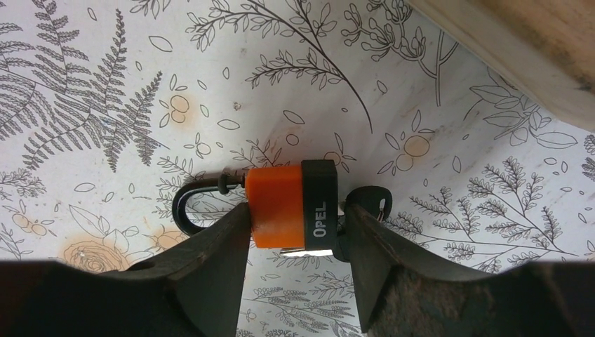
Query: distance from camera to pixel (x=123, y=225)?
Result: Around 17.4 centimeters.
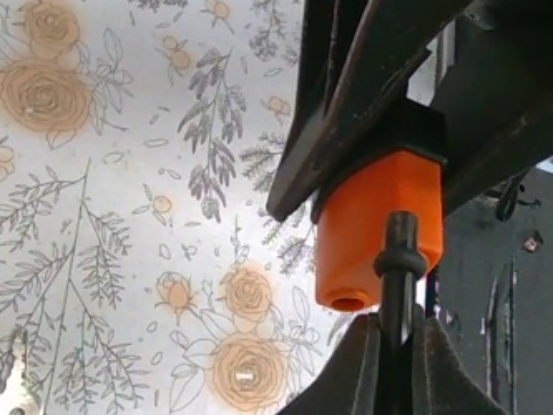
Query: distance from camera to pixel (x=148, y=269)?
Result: Around 37.2 centimeters.
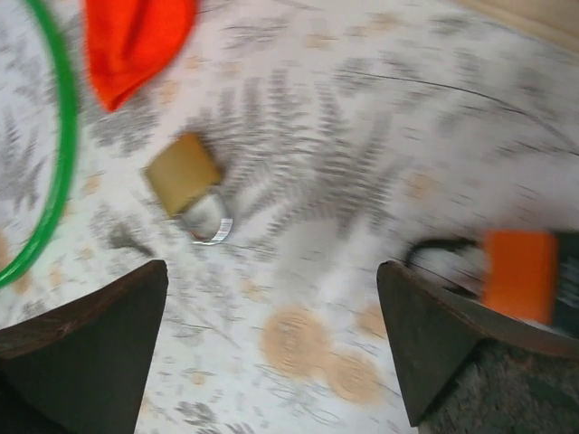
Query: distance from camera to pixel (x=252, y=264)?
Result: Around 25.5 centimeters.
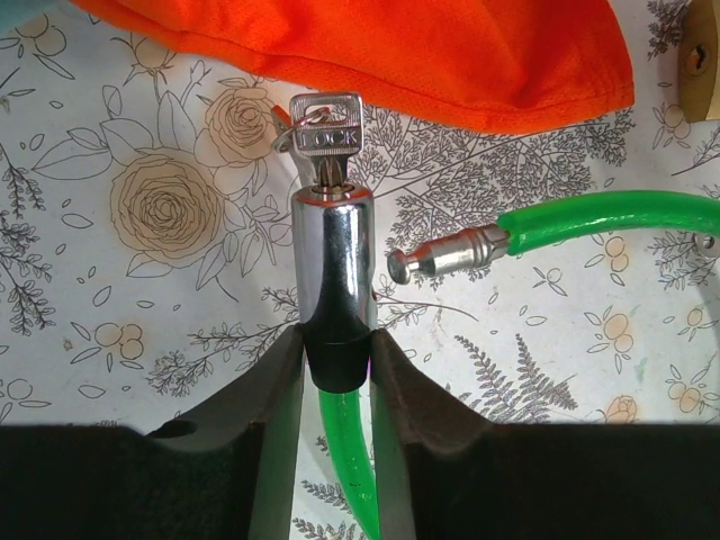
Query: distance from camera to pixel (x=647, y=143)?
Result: Around 21.1 centimeters.
